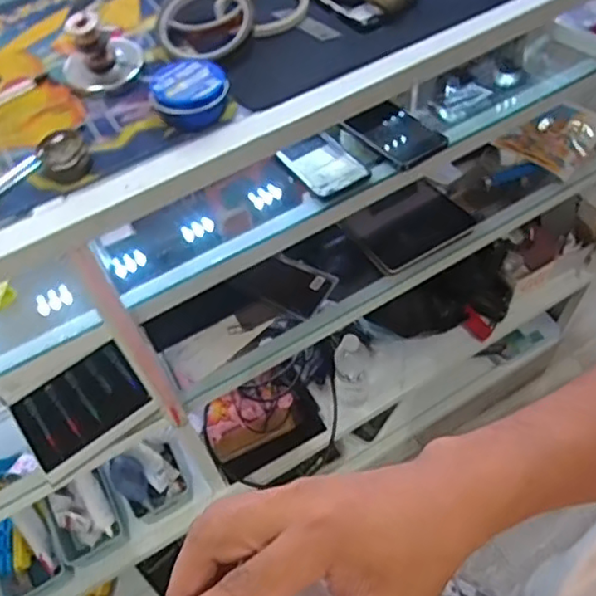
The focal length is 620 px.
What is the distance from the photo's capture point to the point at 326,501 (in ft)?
0.94

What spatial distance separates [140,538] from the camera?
1052mm

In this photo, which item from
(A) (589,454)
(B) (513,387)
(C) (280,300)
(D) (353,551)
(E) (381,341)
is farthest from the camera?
(B) (513,387)

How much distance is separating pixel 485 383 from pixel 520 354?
0.11 metres

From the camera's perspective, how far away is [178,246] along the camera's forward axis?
997 millimetres

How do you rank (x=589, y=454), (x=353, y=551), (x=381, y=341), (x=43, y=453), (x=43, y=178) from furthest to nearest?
(x=381, y=341), (x=43, y=453), (x=43, y=178), (x=589, y=454), (x=353, y=551)

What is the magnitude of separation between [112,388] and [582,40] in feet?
2.65

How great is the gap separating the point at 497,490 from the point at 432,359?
0.91m

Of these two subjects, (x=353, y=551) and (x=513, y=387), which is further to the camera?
(x=513, y=387)

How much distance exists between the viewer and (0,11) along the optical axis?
61.3cm

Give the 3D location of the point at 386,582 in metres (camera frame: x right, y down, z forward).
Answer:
(0.039, 0.126, 0.275)

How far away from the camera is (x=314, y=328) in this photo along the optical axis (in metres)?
0.95

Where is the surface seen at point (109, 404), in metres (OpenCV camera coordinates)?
(-0.263, 0.149, 0.860)

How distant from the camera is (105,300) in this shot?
585mm

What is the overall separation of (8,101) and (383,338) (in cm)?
82.3

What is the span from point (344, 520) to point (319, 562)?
0.02 meters

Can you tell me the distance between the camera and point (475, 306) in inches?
49.56

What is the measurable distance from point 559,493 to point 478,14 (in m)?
0.45

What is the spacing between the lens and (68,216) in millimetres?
477

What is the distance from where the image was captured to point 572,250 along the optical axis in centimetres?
124.1

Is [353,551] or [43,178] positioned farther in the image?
[43,178]

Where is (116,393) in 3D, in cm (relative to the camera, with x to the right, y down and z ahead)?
(-25.5, 13.5, 86.8)
